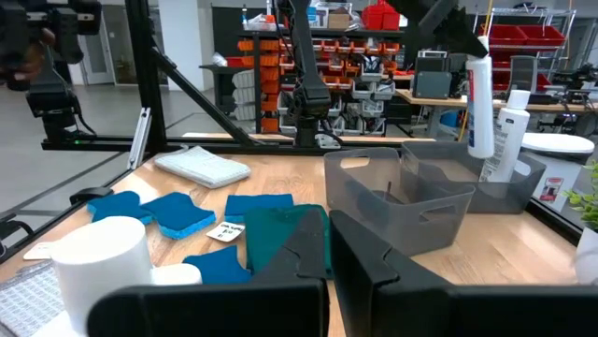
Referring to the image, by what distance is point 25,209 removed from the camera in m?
2.080

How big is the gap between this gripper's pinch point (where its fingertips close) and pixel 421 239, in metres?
0.301

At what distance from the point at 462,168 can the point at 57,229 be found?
67.5 centimetres

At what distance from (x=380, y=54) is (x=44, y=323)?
2.178 metres

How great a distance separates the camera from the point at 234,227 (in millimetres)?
419

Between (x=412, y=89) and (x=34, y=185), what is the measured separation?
3055 mm

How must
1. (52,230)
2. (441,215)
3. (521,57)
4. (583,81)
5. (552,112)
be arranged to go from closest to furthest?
1. (441,215)
2. (52,230)
3. (552,112)
4. (583,81)
5. (521,57)

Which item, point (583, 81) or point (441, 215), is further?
point (583, 81)

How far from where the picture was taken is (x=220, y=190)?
21.21 inches

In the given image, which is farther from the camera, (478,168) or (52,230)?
(478,168)

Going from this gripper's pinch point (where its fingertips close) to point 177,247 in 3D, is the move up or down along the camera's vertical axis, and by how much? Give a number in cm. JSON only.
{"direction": "down", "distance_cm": 7.9}

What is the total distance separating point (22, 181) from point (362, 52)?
2.882 metres

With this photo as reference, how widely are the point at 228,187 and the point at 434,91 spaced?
202.2cm

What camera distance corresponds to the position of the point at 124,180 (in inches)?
22.41

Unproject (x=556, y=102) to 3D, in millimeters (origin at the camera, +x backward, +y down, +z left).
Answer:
(-2057, -466, -1761)

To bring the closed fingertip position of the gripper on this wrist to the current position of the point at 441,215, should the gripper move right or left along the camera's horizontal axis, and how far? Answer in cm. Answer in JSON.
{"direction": "right", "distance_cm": 15.9}

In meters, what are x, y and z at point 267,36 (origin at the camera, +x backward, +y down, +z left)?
(-2.307, -1.028, 0.255)

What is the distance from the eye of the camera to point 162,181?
0.568 meters

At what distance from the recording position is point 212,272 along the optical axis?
31.7cm

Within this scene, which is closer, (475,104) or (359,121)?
(475,104)

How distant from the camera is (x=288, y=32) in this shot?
2.440ft

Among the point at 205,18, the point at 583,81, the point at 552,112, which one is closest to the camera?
the point at 552,112

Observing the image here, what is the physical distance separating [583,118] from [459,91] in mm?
862

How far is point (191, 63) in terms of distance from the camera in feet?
13.648

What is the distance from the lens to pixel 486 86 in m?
0.442

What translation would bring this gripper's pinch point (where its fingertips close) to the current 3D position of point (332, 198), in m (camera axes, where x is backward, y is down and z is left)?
(-0.368, 0.027, -0.039)

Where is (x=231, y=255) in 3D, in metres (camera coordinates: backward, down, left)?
(-0.350, 0.098, 0.081)
